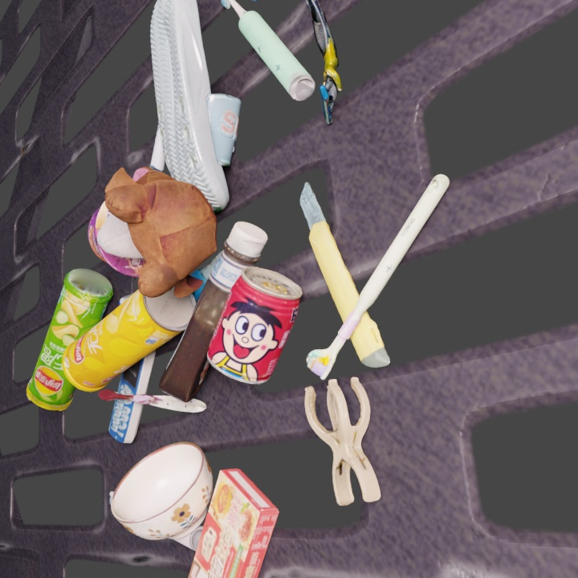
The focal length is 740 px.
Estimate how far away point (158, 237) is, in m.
0.70
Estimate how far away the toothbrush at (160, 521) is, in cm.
86.6
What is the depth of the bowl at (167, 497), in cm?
78.0
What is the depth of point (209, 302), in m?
0.73
